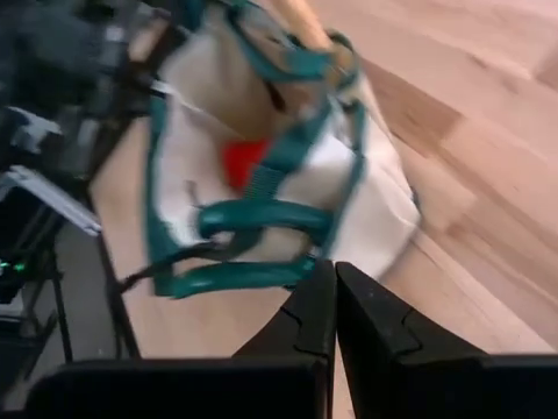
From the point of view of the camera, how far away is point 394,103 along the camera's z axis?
323 millimetres

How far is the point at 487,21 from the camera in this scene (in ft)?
0.951

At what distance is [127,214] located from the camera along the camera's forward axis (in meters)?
0.560

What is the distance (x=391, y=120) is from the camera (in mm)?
320

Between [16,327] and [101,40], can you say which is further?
[16,327]

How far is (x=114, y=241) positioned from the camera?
0.561 meters

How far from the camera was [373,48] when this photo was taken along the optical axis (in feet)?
1.171

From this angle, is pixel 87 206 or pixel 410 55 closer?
pixel 410 55

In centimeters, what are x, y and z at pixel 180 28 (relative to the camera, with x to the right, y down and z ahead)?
(-15.2, -28.2, 59.2)

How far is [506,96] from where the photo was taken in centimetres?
26.3

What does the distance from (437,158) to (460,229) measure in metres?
0.060

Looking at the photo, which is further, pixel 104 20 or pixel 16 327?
pixel 16 327

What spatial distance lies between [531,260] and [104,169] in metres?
0.634

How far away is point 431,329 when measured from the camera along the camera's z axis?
64 mm

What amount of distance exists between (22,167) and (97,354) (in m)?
0.313

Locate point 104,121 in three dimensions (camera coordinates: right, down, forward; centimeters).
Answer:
(-15.8, -8.0, 34.9)

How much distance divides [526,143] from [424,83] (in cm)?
10.1
